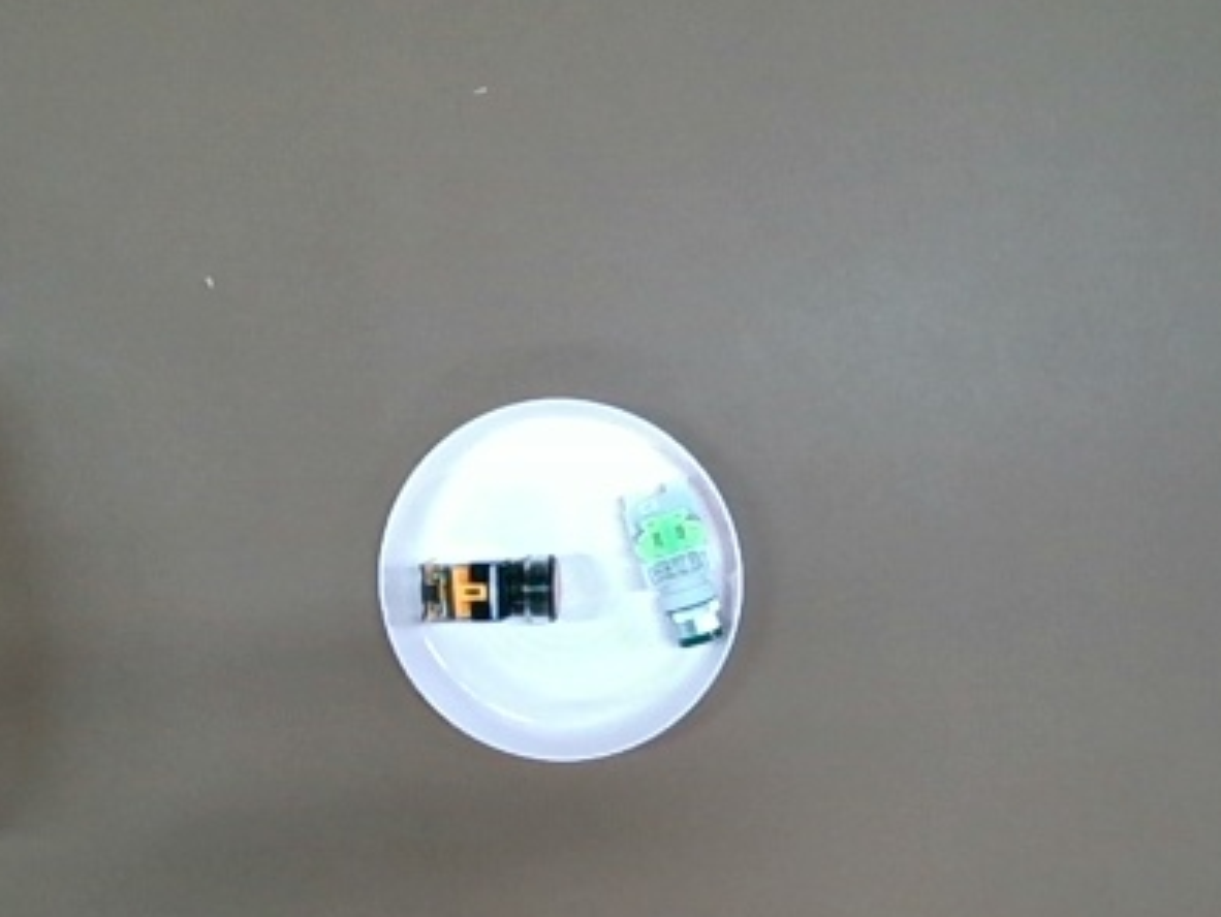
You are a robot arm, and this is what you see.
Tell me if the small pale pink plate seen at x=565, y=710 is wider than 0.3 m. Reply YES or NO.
NO
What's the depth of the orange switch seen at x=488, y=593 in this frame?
roughly 59.1 cm
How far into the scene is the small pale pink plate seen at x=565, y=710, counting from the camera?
roughly 62.9 cm
